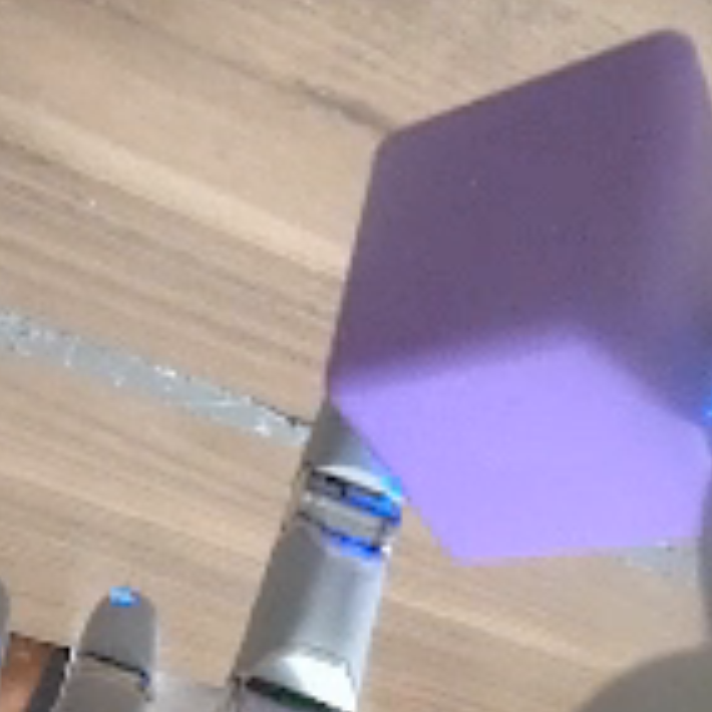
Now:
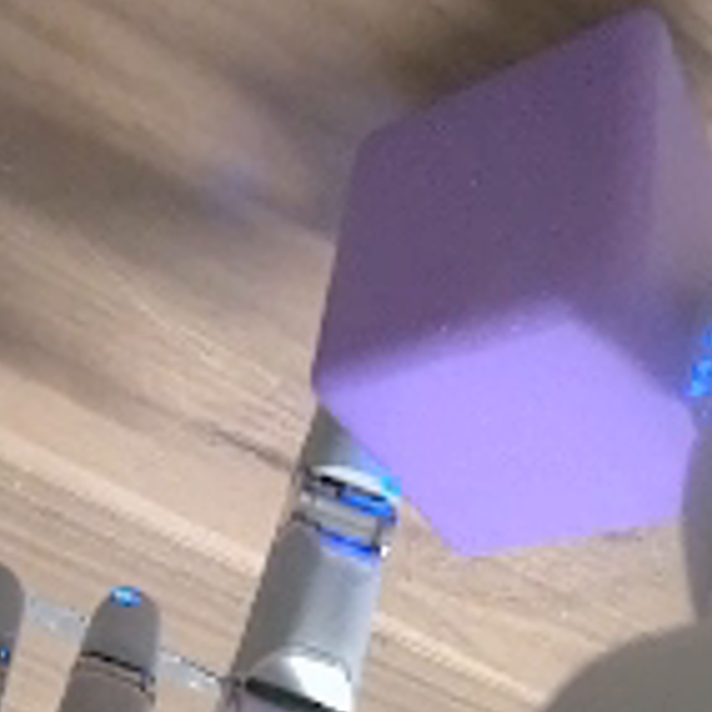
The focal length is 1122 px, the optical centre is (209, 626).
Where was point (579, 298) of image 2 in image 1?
moved
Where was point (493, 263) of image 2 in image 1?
moved
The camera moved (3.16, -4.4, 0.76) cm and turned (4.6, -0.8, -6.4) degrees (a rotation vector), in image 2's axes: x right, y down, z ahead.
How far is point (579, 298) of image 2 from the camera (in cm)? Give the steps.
Match in image 1: it moved, so can't triangulate
Estimated depth: about 11.5 cm
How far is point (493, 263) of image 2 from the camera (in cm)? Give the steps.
Match in image 1: it moved, so can't triangulate
Estimated depth: about 12.4 cm
